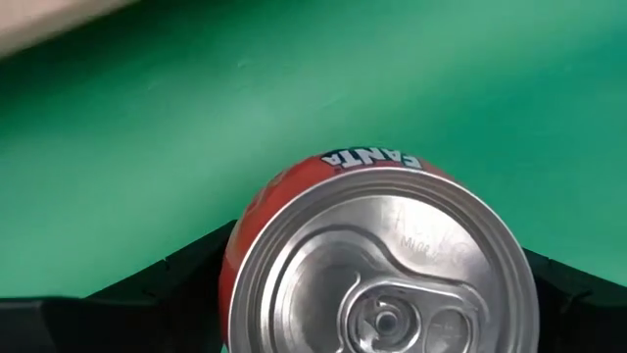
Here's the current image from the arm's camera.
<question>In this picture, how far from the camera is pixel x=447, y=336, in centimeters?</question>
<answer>~7.0 centimeters.</answer>
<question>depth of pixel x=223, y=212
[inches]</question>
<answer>~7.0 inches.</answer>
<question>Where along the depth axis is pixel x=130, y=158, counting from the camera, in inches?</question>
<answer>~6.6 inches.</answer>
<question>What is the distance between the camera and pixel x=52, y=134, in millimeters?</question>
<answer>~161 millimeters.</answer>
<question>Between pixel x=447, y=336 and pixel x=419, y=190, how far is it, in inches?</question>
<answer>~1.3 inches.</answer>
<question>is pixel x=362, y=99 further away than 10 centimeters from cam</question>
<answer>Yes.</answer>
